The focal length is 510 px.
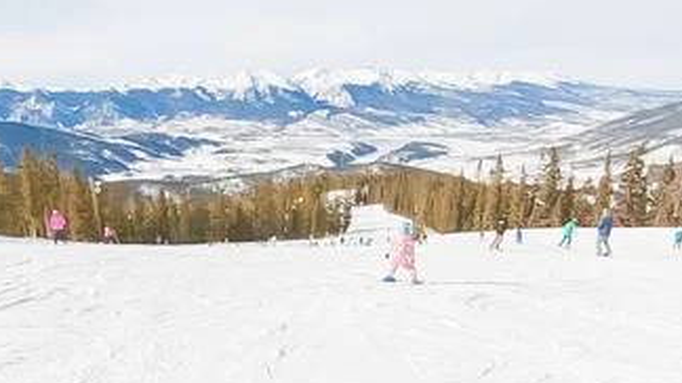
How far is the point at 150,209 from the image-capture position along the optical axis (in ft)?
231

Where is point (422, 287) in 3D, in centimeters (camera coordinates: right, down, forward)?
(156, 205, 1085)

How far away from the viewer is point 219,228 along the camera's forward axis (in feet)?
252

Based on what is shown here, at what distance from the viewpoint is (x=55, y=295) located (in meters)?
7.85

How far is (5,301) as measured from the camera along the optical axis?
23.7 feet

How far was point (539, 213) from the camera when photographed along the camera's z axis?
248ft

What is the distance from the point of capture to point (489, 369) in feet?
19.3

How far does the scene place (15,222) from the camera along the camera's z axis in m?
43.1

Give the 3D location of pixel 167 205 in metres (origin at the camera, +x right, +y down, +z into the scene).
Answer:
(-26.45, 2.15, 72.35)

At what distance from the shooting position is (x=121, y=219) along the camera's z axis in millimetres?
60308

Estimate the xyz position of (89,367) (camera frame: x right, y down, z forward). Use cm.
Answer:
(-272, 189, 488)

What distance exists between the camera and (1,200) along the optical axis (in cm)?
4145
